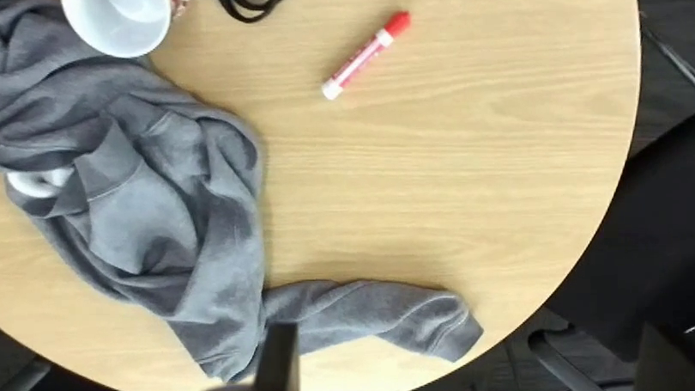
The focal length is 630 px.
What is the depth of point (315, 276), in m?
0.851
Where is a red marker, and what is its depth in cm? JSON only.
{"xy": [398, 24], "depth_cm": 64.1}
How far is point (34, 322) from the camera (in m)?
0.905
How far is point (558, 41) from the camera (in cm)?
66.8
